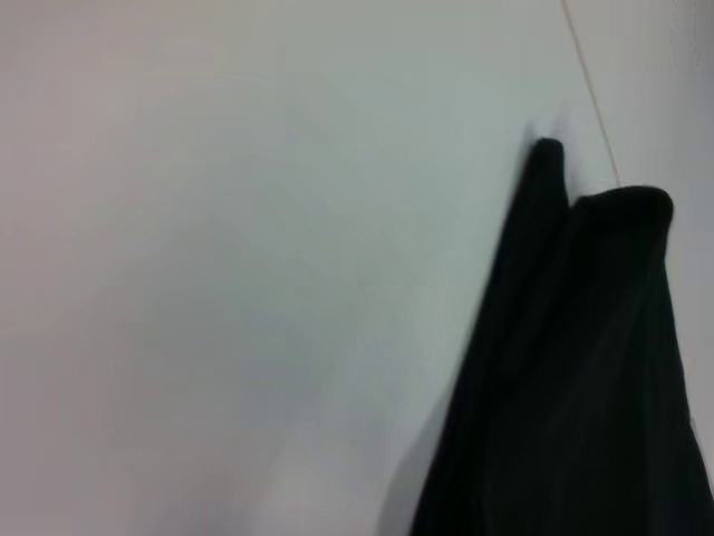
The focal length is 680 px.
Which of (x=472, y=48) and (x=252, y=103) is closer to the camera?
(x=252, y=103)

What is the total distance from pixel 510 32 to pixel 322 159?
0.509 feet

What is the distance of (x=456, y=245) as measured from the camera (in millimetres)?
242

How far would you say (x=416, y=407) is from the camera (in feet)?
0.697

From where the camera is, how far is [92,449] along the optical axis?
12.2 cm

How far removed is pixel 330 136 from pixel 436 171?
2.33 inches

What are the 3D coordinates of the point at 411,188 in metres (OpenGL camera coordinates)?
(0.020, 0.027, -0.219)

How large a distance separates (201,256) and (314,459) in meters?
0.061

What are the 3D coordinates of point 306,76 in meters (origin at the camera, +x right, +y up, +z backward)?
(-0.011, 0.051, -0.179)

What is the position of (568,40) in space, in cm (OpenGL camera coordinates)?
(11.4, 12.0, -35.8)

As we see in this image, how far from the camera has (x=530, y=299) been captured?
10.89 inches

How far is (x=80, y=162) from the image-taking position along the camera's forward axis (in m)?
0.124

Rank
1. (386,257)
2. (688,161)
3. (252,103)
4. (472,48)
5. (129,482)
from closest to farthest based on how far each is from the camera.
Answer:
1. (129,482)
2. (252,103)
3. (386,257)
4. (472,48)
5. (688,161)

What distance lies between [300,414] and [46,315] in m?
0.070

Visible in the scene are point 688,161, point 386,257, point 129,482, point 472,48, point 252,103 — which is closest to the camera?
point 129,482

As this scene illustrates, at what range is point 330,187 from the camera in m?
0.184

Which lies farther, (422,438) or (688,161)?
(688,161)

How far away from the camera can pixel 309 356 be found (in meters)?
0.172

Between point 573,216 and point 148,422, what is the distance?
0.232 m

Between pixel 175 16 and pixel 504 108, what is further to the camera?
pixel 504 108

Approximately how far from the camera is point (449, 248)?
0.778 ft

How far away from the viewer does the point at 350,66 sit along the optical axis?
0.645ft

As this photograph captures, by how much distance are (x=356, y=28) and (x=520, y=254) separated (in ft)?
0.404
